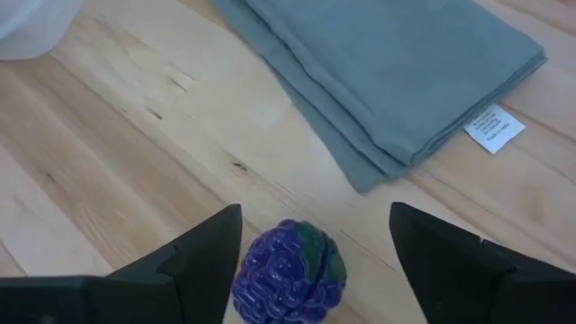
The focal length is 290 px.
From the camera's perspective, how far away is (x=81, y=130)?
21.7 cm

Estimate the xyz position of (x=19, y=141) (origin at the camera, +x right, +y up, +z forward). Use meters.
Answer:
(-0.209, 0.017, 0.224)

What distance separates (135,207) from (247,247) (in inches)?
3.23

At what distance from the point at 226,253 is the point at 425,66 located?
5.98 inches

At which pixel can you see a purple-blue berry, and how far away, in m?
(290, 271), 0.126 m

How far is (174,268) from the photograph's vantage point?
61 millimetres

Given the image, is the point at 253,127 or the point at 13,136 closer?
the point at 253,127

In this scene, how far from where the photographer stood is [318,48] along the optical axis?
0.606 ft

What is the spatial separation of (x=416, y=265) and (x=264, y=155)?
0.395 ft

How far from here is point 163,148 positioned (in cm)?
20.2

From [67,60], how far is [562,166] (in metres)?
0.351

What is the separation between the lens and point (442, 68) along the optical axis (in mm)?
166

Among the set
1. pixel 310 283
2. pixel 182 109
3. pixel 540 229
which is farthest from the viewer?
pixel 182 109

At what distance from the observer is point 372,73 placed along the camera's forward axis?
174mm

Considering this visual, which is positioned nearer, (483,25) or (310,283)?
(310,283)

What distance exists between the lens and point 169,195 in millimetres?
192

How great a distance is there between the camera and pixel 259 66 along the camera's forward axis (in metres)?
0.206

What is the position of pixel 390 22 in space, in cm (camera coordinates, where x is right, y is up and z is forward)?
(6.2, 8.6, 17.8)
